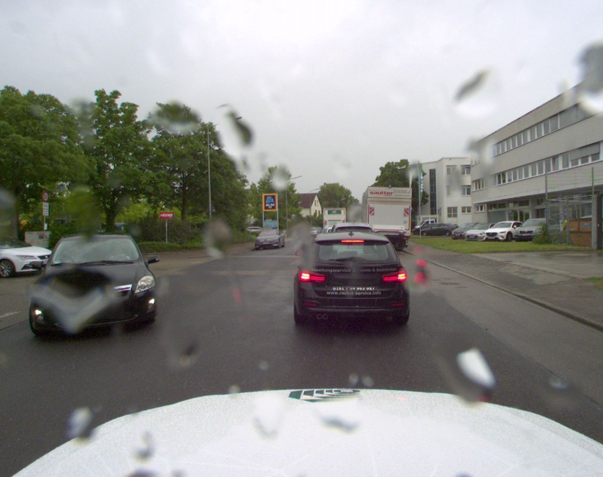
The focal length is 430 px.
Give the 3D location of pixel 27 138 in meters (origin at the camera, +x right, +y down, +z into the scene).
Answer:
(-12.34, -4.49, 20.06)

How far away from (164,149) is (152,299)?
2566 cm

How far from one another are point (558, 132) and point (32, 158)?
131 ft

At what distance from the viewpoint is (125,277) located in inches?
264

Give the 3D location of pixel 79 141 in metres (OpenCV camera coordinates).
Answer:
(-12.34, -5.33, 24.57)

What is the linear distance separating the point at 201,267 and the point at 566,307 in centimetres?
1251

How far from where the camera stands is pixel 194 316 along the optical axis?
25.1 ft

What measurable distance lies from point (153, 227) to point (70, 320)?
2373 cm

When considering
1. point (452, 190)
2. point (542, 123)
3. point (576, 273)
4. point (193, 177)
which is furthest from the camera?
point (452, 190)

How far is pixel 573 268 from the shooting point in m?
13.1

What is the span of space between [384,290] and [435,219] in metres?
67.7

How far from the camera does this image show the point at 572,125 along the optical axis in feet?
116

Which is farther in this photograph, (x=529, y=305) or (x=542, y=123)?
(x=542, y=123)

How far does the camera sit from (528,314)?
7574mm

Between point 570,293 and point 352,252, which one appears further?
point 570,293

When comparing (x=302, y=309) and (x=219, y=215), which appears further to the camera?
(x=219, y=215)

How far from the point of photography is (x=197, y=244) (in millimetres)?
29246

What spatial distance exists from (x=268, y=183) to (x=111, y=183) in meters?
48.0

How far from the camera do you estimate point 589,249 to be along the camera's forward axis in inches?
733

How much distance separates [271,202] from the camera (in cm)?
6266

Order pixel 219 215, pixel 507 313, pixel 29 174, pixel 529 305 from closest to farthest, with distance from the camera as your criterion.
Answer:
1. pixel 507 313
2. pixel 529 305
3. pixel 29 174
4. pixel 219 215

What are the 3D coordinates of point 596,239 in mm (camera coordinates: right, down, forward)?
(13300, 60, 18997)

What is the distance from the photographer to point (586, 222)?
20950 mm
